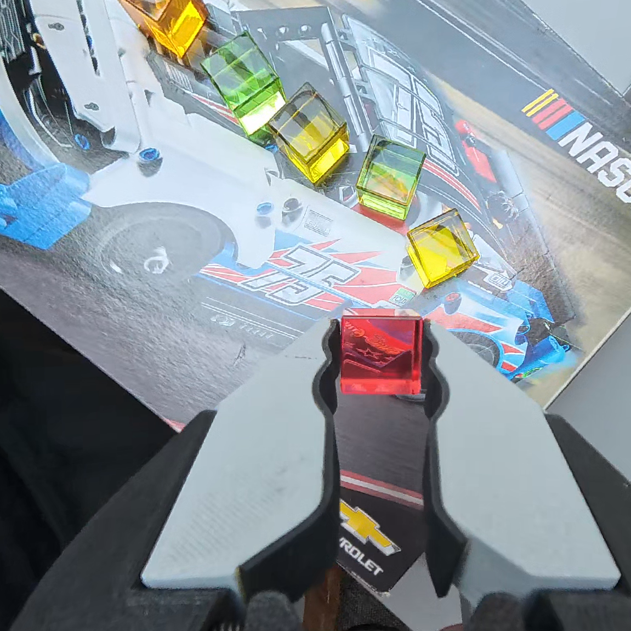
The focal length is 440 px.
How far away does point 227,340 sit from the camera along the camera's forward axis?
0.225 m

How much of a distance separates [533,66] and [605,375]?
7.34 inches

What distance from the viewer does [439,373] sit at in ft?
0.338

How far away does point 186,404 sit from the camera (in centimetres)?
22.3

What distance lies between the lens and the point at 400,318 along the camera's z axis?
137mm

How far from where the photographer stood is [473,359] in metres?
0.107

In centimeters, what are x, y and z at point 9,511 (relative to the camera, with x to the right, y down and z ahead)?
(-15.1, 10.2, 23.9)

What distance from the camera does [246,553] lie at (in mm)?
64

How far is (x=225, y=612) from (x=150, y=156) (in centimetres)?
21.9

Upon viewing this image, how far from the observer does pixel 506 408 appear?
0.089 m

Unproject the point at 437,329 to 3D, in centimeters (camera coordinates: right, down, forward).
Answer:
(3.6, 0.5, 12.2)

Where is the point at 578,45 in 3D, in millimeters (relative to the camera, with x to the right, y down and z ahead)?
(167, -167, 277)

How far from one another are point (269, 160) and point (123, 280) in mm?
91

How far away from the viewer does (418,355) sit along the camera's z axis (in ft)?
0.447

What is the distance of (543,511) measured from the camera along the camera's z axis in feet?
0.211
